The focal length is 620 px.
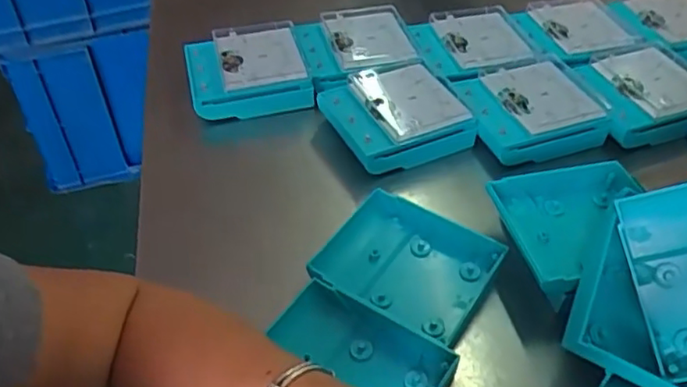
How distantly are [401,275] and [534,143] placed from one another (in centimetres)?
17.5

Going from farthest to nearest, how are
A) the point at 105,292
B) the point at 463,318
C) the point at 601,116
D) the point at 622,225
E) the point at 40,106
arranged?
the point at 40,106 → the point at 601,116 → the point at 463,318 → the point at 622,225 → the point at 105,292

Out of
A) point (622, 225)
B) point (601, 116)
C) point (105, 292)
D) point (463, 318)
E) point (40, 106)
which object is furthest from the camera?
point (40, 106)

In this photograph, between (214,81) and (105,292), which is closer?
(105,292)

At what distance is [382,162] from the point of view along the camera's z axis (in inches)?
20.86

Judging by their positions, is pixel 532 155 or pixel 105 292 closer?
pixel 105 292

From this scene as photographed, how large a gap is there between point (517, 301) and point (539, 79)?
24.1cm

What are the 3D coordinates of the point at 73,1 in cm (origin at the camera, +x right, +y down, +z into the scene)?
(-56.4, -40.1, 129.4)

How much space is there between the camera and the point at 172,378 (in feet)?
1.04

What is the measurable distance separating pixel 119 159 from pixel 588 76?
1222mm

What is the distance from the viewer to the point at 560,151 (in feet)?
1.83

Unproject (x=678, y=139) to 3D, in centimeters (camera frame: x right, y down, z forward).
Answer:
(30.7, -5.0, 56.8)

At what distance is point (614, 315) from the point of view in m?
0.40

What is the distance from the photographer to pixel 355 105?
56.1 centimetres

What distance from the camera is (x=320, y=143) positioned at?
1.940 feet

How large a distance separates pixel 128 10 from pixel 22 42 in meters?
0.24

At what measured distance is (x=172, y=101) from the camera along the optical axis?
0.71m

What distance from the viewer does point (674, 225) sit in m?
0.39

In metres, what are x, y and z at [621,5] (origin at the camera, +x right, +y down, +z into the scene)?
(0.303, -0.206, 0.675)

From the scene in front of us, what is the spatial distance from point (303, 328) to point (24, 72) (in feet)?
3.82

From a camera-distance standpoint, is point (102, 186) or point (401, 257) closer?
point (401, 257)

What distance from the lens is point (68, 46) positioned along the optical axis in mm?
1330

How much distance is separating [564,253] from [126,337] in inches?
12.01
